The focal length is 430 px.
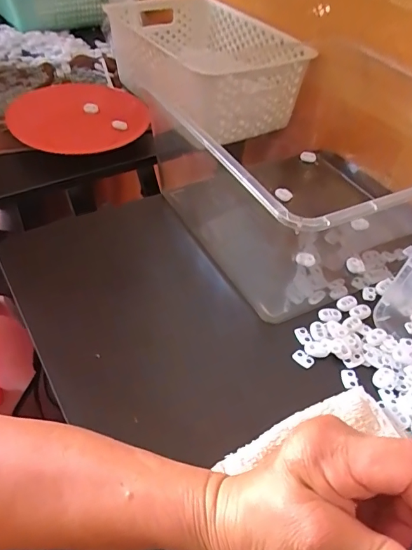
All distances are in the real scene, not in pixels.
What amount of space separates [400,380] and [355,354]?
4.3 cm

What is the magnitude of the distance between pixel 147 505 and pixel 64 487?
52mm

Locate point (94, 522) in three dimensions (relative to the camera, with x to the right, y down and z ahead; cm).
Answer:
(-6.5, 14.3, 23.7)

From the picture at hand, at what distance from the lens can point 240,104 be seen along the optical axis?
61.7 centimetres

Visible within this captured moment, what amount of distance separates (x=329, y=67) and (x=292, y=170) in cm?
14.0

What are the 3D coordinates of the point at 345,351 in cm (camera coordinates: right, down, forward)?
(12.7, 7.0, 38.9)

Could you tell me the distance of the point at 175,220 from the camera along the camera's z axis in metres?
0.523

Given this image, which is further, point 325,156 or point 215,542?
point 325,156

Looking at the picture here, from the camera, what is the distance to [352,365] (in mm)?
388

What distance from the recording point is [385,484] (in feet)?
0.623

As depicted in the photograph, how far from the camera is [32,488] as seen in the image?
240 millimetres

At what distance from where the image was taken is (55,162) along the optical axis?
0.564 meters

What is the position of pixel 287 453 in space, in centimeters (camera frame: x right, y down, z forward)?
(4.1, 8.9, 20.9)

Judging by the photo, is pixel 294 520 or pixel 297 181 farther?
pixel 297 181

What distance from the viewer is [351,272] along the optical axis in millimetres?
473

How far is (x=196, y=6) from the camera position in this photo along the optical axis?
78.7 centimetres

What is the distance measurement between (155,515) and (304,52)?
64.2 centimetres

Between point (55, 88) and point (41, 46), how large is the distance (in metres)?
0.246

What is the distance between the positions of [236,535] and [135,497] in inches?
2.41

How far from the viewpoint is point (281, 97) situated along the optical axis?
0.668 m

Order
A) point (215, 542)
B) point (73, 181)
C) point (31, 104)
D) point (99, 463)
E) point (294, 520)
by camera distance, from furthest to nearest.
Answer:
point (31, 104) → point (73, 181) → point (99, 463) → point (215, 542) → point (294, 520)

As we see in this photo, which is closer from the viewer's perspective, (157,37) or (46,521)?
(46,521)

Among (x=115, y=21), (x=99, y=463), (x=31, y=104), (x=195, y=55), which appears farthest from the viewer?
(x=195, y=55)
